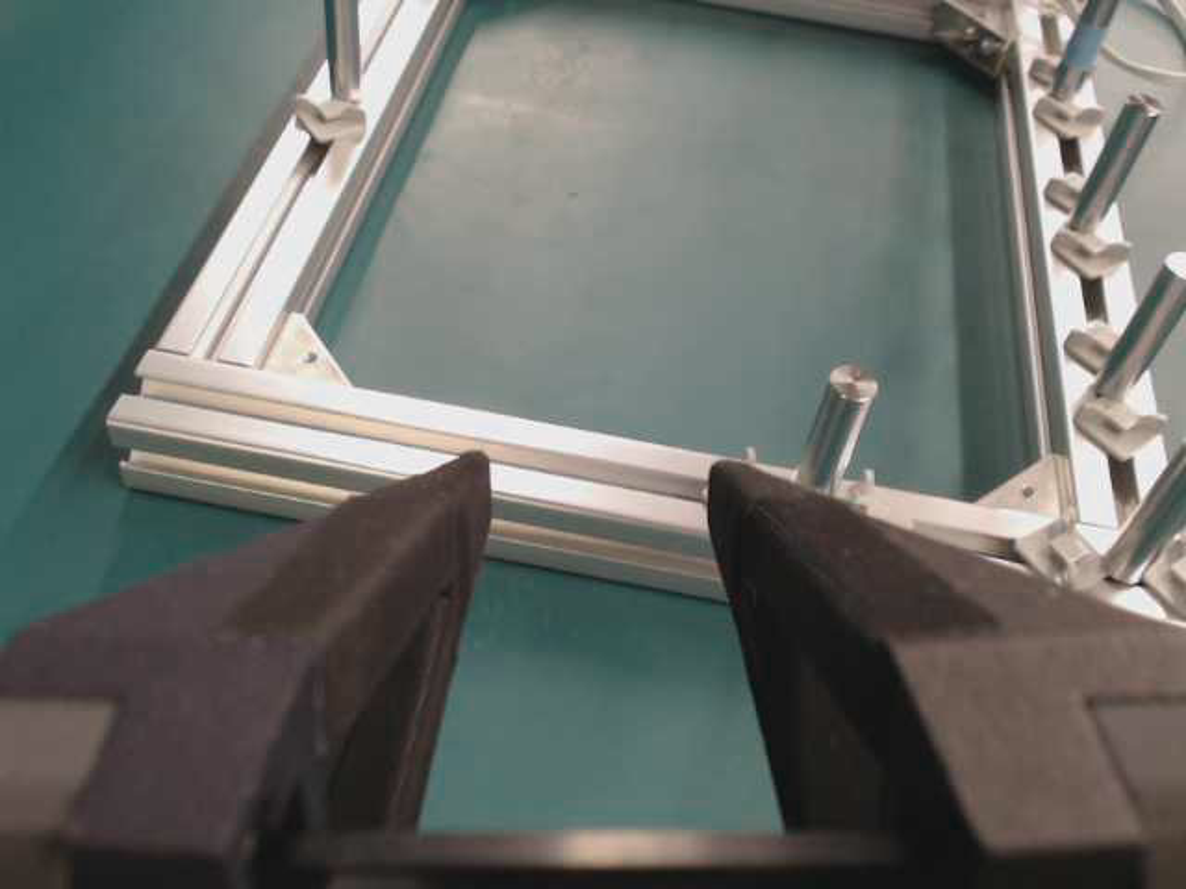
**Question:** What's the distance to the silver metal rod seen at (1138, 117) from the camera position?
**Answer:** 15 in

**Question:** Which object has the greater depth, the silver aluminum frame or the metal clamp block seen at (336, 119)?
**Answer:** the metal clamp block

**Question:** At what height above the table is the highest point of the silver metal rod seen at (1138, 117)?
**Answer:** 3 in

